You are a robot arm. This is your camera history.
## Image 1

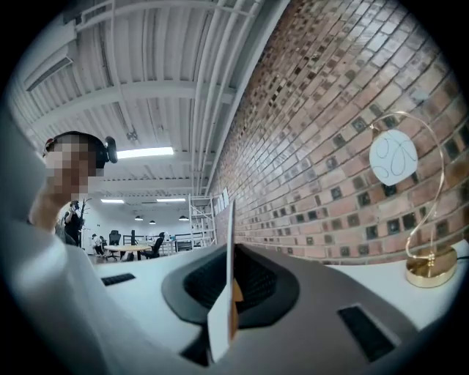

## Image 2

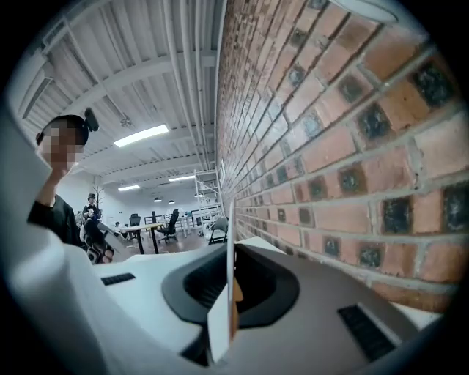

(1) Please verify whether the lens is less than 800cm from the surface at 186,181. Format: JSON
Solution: {"answer": true}
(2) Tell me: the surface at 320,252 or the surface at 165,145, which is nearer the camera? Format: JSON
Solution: {"answer": "surface at 320,252"}
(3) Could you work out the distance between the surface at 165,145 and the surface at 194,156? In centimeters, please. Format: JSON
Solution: {"answer_cm": 113.7}
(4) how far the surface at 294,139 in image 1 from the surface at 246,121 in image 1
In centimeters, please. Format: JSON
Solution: {"answer_cm": 68.4}
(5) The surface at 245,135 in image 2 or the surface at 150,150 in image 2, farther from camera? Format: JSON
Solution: {"answer": "surface at 150,150 in image 2"}
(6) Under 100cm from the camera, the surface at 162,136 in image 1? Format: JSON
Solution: {"answer": false}
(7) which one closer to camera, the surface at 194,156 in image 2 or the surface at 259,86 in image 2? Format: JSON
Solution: {"answer": "surface at 259,86 in image 2"}
